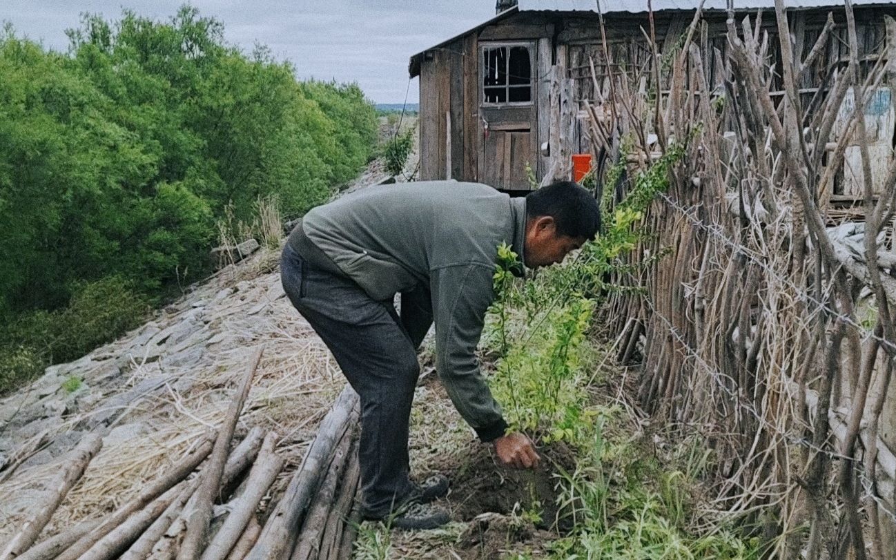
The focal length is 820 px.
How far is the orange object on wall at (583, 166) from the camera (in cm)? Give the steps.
Edge pixels: (579, 153), (579, 182)
Physical size ≈ 28.8 cm
Size in pixels = 182 − 153 = 29 px
Distance = focal length × physical size / size in pixels = 820 × 28.8 / 29 = 814.3 cm
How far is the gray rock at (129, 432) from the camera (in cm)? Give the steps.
Edge pixels: (103, 443), (148, 425)
Physical size ≈ 32.7 cm
Size in pixels = √((148 − 103)² + (443 − 425)²) = 48 px
Distance = focal length × physical size / size in pixels = 820 × 32.7 / 48 = 558.6 cm
